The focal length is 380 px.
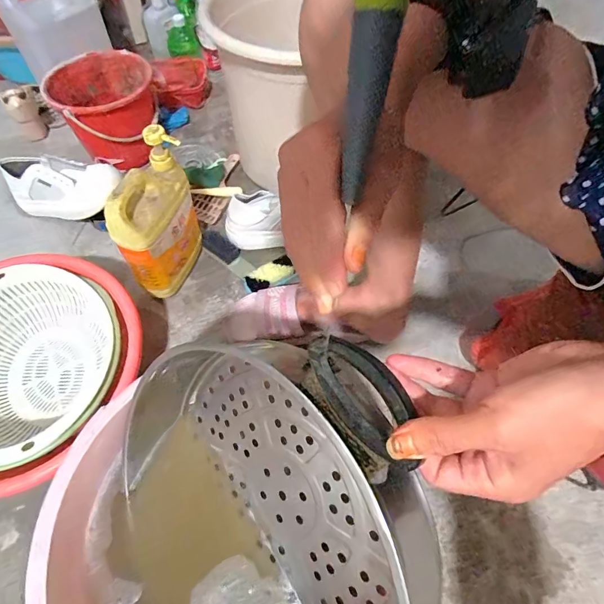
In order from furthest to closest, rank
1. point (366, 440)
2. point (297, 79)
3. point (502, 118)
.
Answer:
point (297, 79) > point (502, 118) > point (366, 440)

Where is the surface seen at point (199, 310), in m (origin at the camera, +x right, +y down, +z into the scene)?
(-0.176, 0.015, 0.634)

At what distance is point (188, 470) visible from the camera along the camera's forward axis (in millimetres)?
456

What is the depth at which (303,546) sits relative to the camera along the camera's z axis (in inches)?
14.78

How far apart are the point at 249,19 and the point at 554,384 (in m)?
0.768

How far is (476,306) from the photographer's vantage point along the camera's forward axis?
0.672 metres

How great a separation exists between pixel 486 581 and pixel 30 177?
2.974 feet

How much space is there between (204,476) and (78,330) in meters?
0.290

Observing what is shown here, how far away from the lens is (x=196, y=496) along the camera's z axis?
448 mm

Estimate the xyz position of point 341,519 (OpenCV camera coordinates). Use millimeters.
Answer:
(34, 196, 349)

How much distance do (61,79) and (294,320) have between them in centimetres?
66.5

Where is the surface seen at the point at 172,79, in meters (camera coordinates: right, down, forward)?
(-0.325, -0.553, 0.927)

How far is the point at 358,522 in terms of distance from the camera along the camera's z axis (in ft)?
1.108

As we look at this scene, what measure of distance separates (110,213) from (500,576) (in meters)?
0.644

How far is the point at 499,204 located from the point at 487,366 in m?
0.273

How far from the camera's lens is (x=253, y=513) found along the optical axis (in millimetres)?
415

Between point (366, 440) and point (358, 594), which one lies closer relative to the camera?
point (366, 440)

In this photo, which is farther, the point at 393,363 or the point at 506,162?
the point at 506,162

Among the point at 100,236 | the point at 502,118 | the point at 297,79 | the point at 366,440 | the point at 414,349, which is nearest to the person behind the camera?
the point at 366,440

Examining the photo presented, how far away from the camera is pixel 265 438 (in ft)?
1.306

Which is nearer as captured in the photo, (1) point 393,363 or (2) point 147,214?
(1) point 393,363

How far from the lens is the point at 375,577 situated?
12.87 inches

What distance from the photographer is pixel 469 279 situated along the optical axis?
0.707m
